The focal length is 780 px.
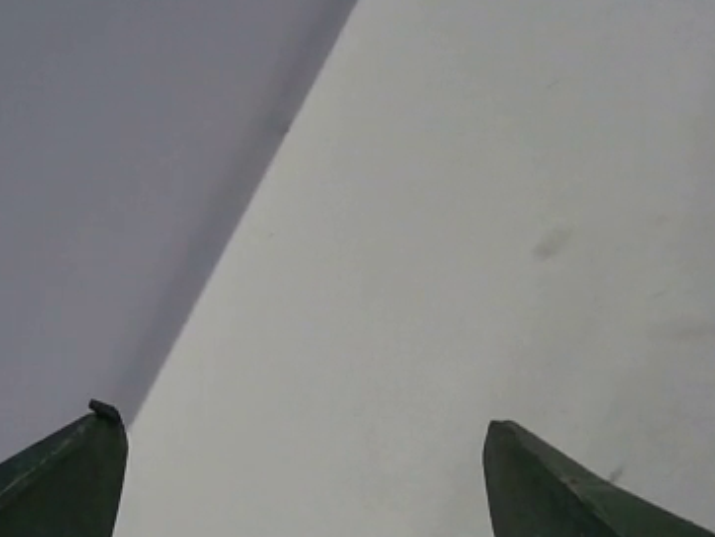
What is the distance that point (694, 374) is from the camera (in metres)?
0.348

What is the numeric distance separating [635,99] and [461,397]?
0.180 metres

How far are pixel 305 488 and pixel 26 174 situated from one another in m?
0.274

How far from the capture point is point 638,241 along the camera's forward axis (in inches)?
15.31

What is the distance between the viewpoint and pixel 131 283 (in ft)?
1.932

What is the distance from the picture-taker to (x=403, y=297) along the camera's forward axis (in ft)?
1.544

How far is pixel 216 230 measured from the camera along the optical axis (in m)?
0.617

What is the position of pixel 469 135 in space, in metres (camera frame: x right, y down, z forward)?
(0.067, -0.079, 0.483)

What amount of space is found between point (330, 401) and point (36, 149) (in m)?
0.254

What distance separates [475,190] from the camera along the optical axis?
18.31 inches

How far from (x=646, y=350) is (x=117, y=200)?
374 mm

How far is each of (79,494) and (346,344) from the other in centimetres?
36.5

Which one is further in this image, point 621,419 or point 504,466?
point 621,419

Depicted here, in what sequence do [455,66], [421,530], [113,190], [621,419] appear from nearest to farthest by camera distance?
[621,419] → [421,530] → [455,66] → [113,190]

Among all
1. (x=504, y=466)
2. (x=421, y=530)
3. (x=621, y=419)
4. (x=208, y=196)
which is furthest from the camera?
(x=208, y=196)

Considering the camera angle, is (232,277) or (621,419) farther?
(232,277)

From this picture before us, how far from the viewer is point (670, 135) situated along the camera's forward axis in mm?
398

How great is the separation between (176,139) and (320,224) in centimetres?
13.0

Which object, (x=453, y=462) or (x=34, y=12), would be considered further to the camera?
(x=34, y=12)

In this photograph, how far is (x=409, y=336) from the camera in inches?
17.98

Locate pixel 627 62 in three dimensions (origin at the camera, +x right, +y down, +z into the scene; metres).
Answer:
(0.143, -0.109, 0.430)

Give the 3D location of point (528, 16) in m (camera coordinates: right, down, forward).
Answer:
(0.102, -0.150, 0.487)

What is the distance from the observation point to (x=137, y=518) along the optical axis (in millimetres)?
556
